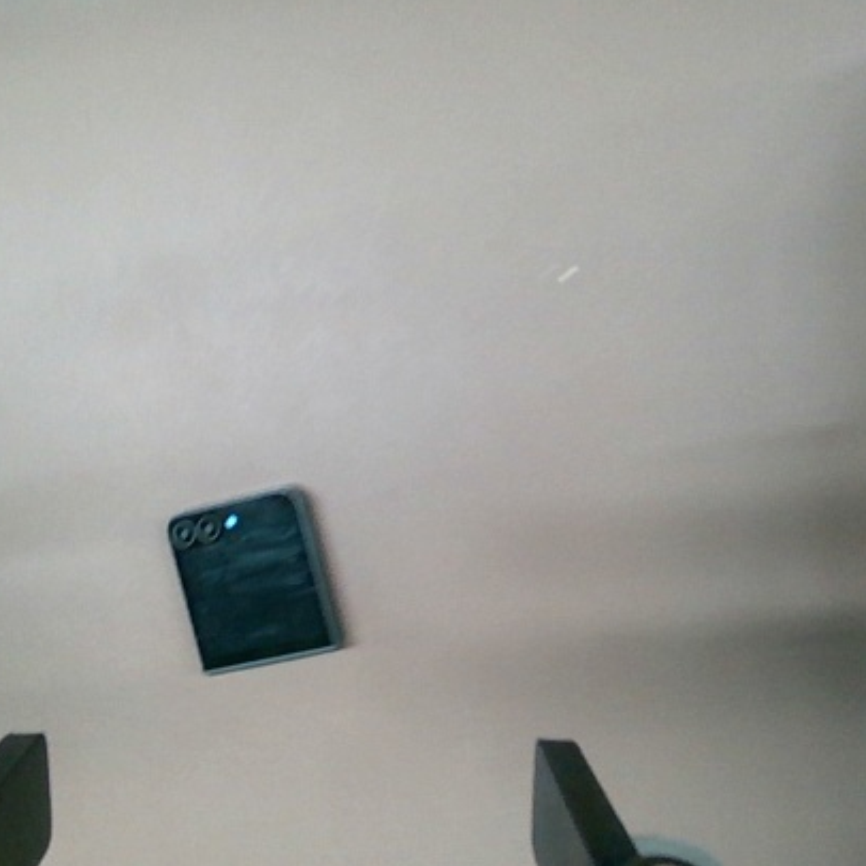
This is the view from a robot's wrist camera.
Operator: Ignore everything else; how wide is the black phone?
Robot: roughly 7.6 cm
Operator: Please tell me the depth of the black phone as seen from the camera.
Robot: roughly 42.0 cm
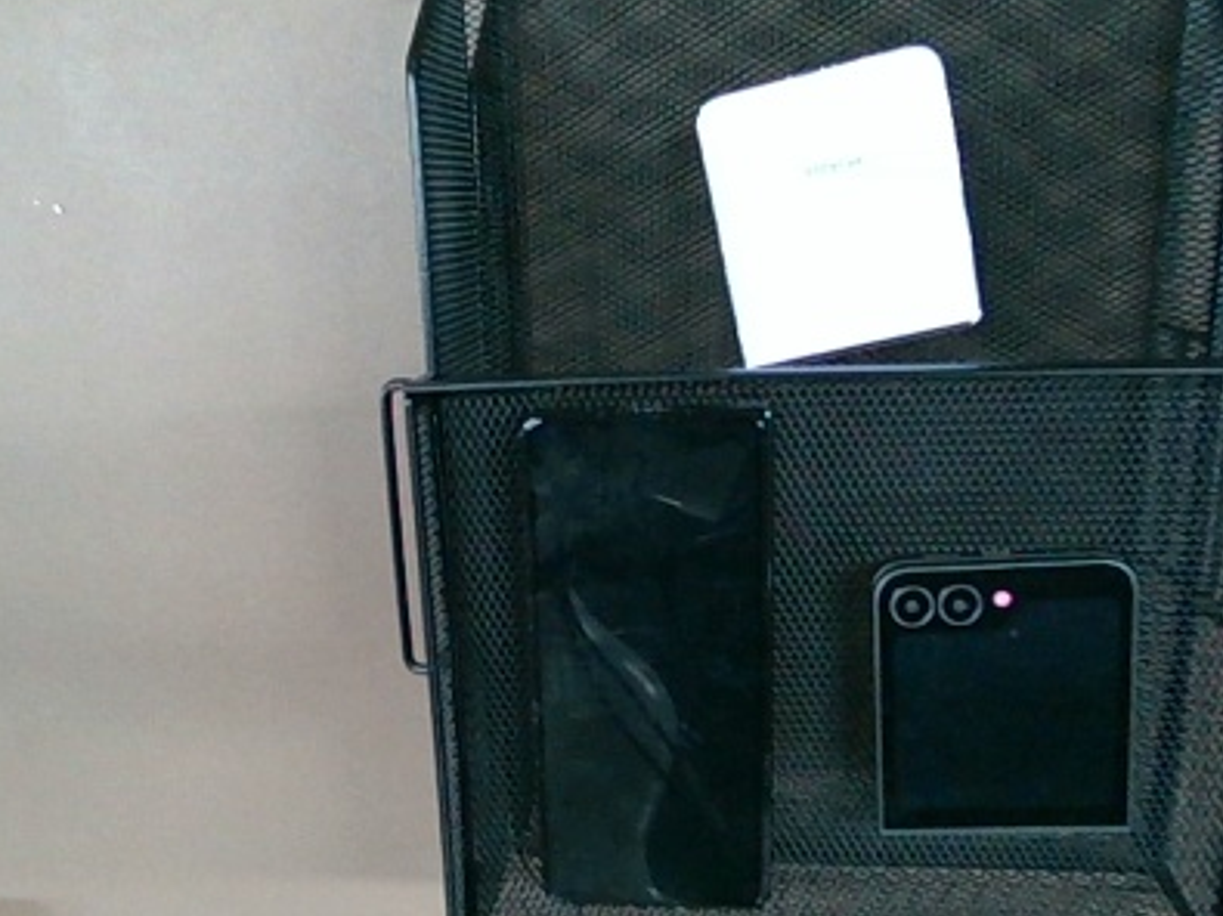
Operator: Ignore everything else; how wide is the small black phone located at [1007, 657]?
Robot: roughly 7.0 cm
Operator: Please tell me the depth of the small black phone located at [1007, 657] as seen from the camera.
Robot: roughly 33.7 cm
